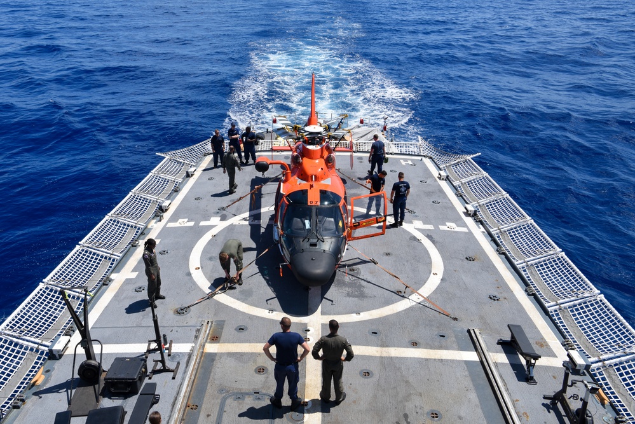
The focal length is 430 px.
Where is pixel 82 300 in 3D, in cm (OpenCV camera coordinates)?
(-671, 254, 1230)

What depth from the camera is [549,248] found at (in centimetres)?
1462

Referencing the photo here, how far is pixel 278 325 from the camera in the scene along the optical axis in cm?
1166

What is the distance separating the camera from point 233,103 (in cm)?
4100

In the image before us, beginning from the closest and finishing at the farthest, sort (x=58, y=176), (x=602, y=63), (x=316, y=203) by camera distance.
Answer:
(x=316, y=203) < (x=58, y=176) < (x=602, y=63)

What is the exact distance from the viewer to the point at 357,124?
3138 cm

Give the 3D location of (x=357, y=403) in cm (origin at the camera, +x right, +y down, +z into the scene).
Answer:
(87, 416, 934)

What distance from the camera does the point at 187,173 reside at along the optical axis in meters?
20.5

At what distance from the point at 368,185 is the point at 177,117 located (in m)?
26.1

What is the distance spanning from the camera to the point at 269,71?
46.1 meters

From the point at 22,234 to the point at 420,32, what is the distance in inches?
2372

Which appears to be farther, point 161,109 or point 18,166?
point 161,109

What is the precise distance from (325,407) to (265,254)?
6.48m

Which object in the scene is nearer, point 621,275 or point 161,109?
point 621,275

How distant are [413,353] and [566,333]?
4283 millimetres

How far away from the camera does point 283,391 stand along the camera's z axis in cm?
947

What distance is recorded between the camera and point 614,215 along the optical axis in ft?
85.0

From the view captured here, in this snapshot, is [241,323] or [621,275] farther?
[621,275]

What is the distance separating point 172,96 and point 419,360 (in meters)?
40.7

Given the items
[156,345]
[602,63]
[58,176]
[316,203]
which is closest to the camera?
[156,345]

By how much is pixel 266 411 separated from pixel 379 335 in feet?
11.9

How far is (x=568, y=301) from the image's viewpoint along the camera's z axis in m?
12.3

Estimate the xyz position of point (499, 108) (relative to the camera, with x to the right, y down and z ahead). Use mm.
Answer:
(17433, -9901, 41094)
